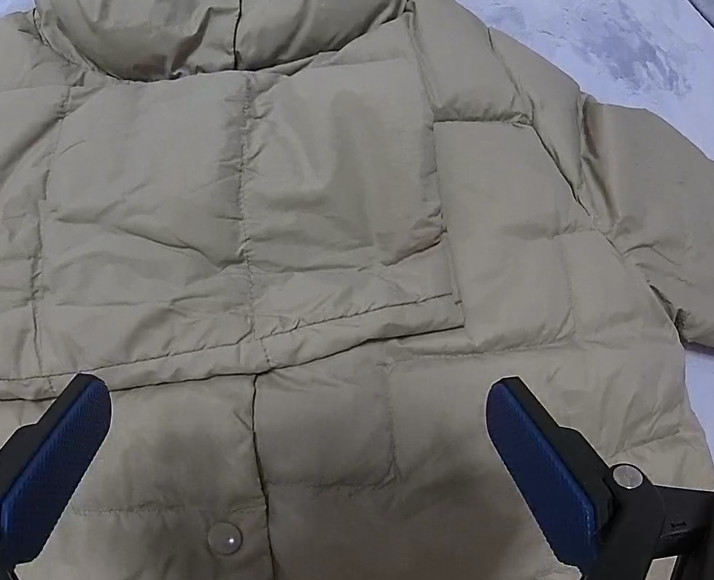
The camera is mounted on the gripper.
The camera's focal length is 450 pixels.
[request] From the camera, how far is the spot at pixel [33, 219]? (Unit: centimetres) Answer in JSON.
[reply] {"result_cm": 17.1}
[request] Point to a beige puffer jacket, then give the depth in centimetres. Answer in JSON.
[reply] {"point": [247, 203], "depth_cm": 19.5}
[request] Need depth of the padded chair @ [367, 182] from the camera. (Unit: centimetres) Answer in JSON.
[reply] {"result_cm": null}
